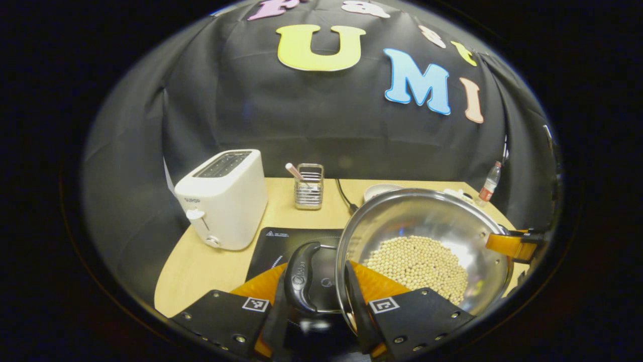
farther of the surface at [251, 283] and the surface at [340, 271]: the surface at [340, 271]
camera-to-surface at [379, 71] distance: 43.8 centimeters
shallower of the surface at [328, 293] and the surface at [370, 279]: the surface at [370, 279]
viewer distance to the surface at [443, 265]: 16.1 centimeters
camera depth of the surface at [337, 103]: 51.2 centimeters
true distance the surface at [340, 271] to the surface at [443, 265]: 18.6 centimeters
